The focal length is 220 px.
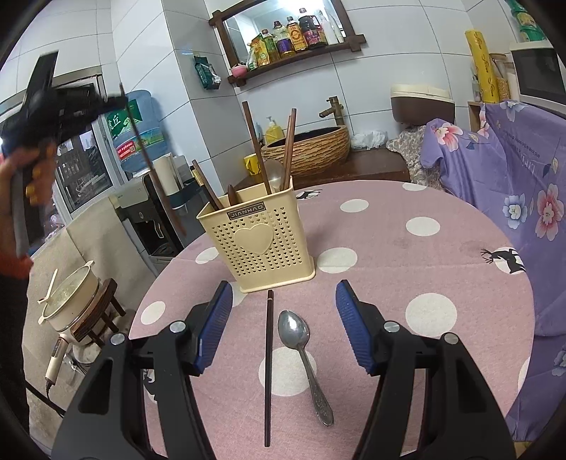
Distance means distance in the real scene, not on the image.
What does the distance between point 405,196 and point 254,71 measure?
97.8 cm

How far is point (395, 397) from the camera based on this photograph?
42mm

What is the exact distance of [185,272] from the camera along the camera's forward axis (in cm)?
48.3

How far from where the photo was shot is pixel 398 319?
0.738 ft

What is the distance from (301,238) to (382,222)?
208 millimetres

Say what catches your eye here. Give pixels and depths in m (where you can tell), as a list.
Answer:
- stool (96,309)
- dark chopstick (269,361): 0.232 m
- holder (258,244): 0.313 m
- purple flowered cloth (495,184)
- pink dotted table (407,255): 0.313 m
- metal spoon (301,350): 0.233 m

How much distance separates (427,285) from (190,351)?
0.299m

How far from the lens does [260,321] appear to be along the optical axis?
296mm

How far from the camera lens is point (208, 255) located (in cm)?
52.4

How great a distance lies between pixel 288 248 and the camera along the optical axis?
1.050ft

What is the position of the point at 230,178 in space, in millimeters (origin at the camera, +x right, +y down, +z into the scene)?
(-265, -254, 1050)

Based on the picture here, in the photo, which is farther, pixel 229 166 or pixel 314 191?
pixel 229 166

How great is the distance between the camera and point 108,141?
84.4cm

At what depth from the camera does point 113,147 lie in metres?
0.877

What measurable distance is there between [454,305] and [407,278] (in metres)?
0.086

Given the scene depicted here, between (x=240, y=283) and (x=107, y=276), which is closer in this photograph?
(x=240, y=283)

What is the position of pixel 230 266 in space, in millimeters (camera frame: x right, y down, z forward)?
(-84, 61, 338)

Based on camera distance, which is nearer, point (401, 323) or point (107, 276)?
point (401, 323)
